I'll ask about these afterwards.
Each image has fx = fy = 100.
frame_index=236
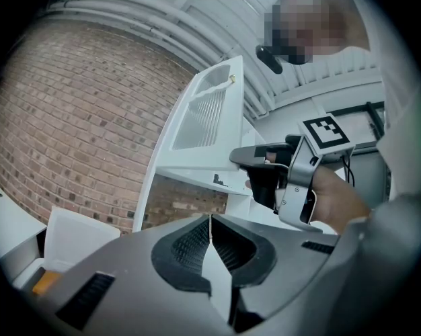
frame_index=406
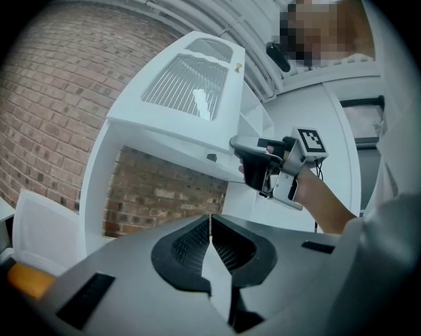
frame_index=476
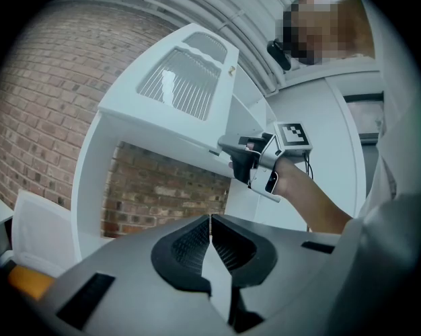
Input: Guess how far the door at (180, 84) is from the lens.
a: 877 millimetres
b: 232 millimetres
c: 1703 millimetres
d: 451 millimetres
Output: b: 232 millimetres
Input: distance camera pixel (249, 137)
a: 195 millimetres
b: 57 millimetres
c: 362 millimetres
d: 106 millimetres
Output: a: 195 millimetres
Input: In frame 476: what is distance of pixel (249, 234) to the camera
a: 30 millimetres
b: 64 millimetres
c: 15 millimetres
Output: b: 64 millimetres
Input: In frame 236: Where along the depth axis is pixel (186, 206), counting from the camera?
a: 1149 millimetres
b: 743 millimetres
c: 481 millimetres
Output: b: 743 millimetres
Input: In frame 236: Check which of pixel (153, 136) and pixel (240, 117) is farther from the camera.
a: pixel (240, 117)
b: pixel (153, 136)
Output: b: pixel (153, 136)
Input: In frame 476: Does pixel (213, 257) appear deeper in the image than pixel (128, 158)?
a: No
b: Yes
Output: b: Yes
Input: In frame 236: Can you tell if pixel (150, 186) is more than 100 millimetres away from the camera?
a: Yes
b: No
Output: a: Yes
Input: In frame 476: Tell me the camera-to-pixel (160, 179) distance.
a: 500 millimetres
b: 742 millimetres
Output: a: 500 millimetres
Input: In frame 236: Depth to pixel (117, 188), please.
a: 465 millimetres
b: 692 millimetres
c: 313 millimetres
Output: a: 465 millimetres
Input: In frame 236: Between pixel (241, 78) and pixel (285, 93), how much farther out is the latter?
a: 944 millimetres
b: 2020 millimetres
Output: a: 944 millimetres
